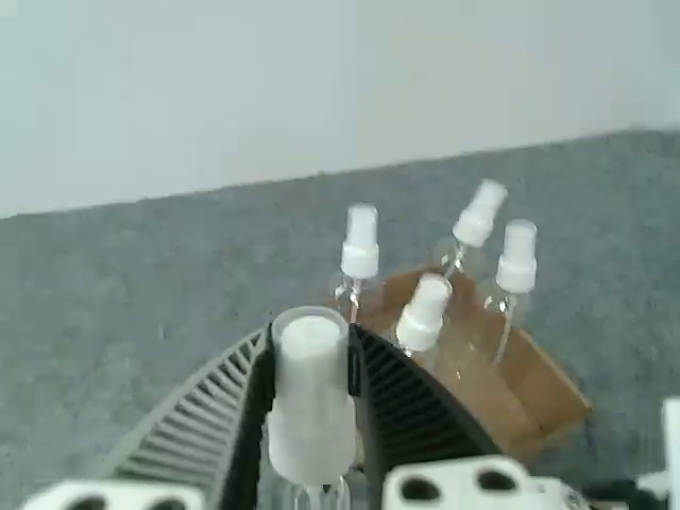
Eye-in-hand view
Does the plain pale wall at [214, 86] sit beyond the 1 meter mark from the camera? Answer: No.
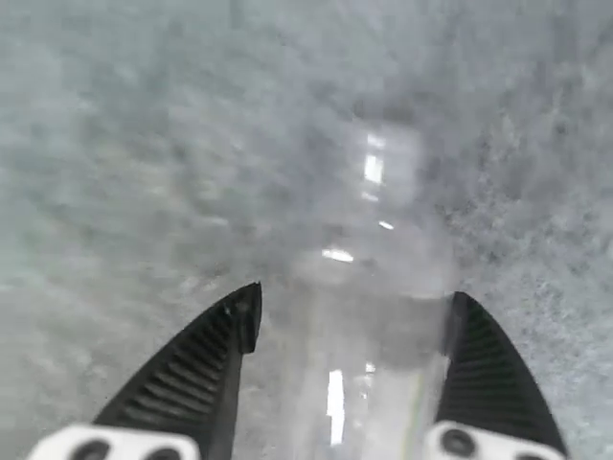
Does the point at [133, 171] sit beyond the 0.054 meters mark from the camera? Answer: Yes.
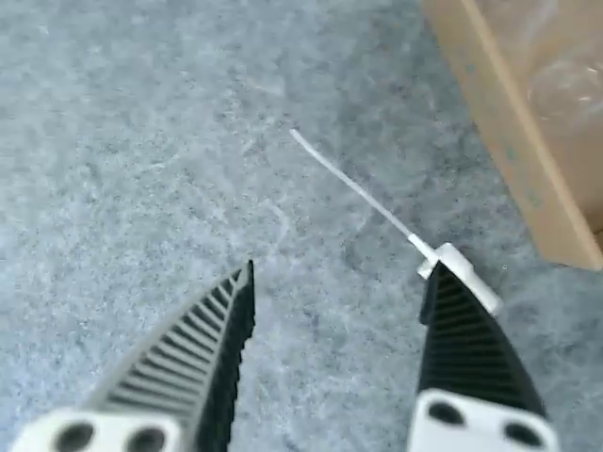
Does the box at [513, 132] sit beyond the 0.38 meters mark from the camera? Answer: No.
